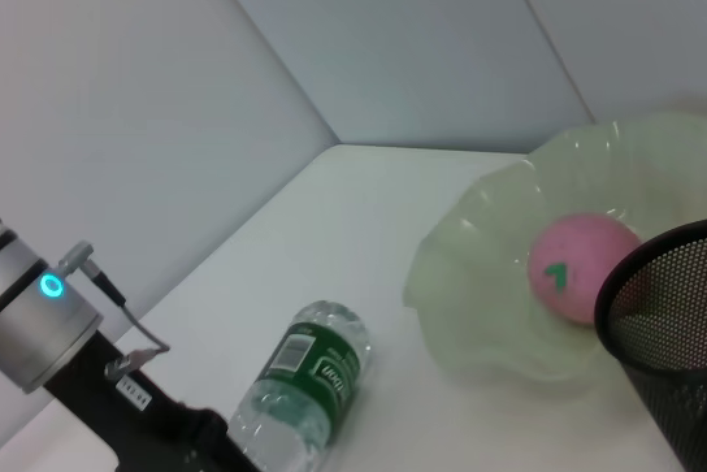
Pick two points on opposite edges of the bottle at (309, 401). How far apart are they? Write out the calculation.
Physical span ≈ 5.9 cm
Edge pixels: (262, 373), (340, 421)
Span in pixels = √((340 − 262)² + (421 − 373)²) = 92 px
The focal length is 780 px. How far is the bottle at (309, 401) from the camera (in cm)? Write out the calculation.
Depth = focal length × physical span ÷ span in pixels = 780 × 5.9 ÷ 92 = 50.0 cm
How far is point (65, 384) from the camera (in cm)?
42.1
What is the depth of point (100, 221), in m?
0.875
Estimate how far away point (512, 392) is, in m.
0.470
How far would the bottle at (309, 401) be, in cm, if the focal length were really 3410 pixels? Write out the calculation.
Depth = focal length × physical span ÷ span in pixels = 3410 × 5.9 ÷ 92 = 218.7 cm
